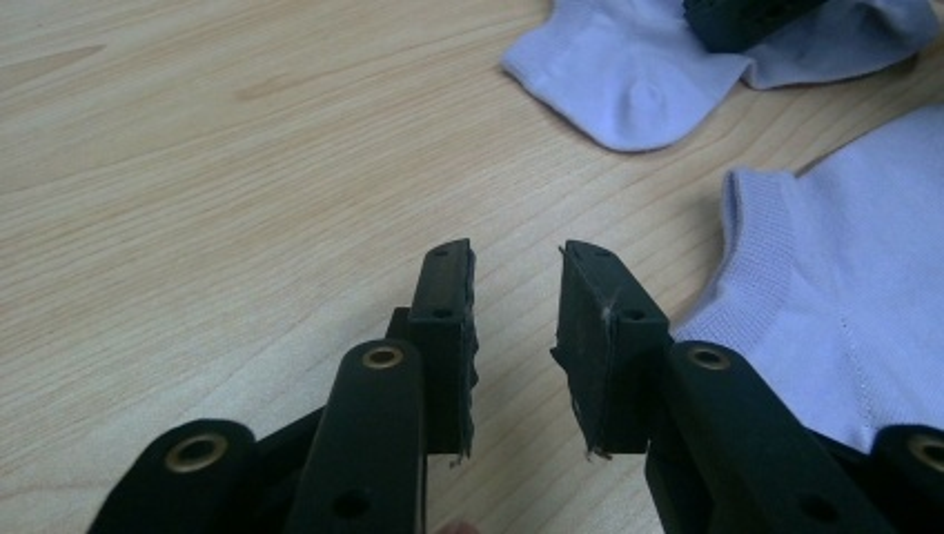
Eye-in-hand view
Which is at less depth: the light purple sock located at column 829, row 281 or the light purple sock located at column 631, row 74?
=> The light purple sock located at column 829, row 281.
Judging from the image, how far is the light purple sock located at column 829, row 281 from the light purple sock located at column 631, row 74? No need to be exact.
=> 97 mm.
